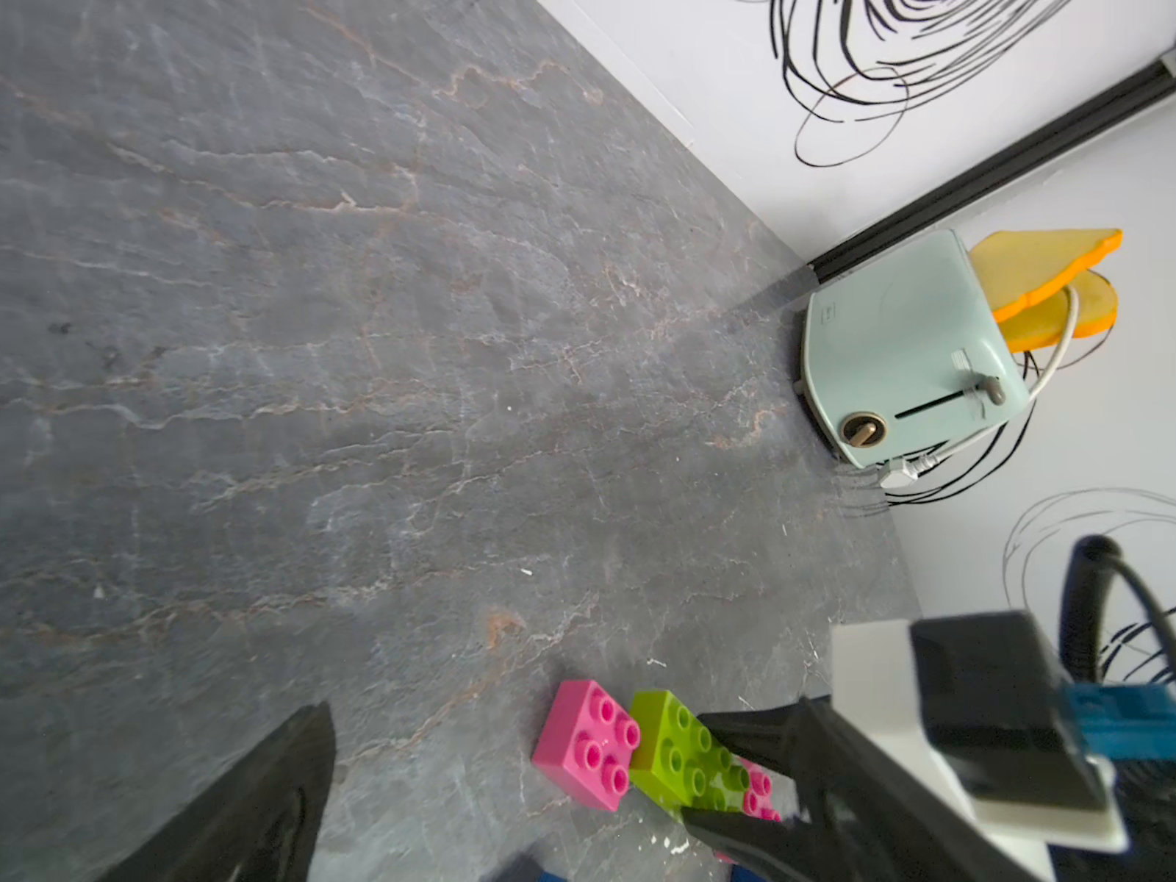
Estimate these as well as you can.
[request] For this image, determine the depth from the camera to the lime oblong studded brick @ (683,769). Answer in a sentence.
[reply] Seen from the camera, the lime oblong studded brick @ (683,769) lies at a depth of 20.2 centimeters.
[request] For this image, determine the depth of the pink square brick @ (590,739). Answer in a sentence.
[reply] Seen from the camera, the pink square brick @ (590,739) lies at a depth of 18.7 centimeters.
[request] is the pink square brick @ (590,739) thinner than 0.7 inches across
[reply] No
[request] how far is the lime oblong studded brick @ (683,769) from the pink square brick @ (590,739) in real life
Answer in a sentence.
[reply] Taking depth into account, the pink square brick @ (590,739) and the lime oblong studded brick @ (683,769) are 4.6 centimeters apart.
